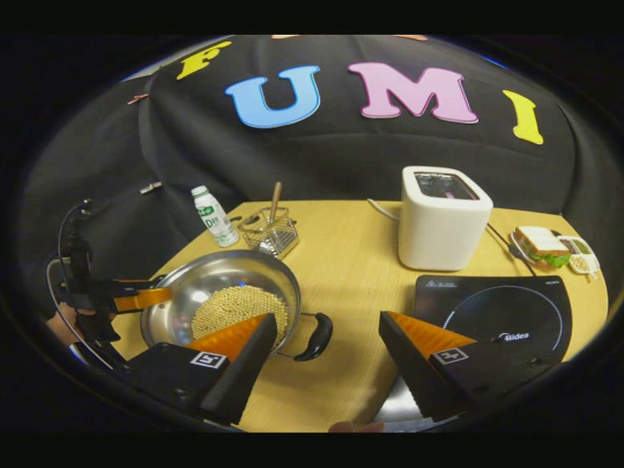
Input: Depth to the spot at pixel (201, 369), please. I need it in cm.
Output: 5.2 centimeters.
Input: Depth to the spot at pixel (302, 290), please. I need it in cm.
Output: 32.3 centimeters.
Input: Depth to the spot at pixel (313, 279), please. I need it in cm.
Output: 33.9 centimeters.
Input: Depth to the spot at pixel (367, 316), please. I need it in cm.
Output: 24.8 centimeters.
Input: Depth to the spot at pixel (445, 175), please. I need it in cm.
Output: 29.2 centimeters.
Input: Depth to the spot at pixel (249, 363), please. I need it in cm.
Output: 7.8 centimeters.
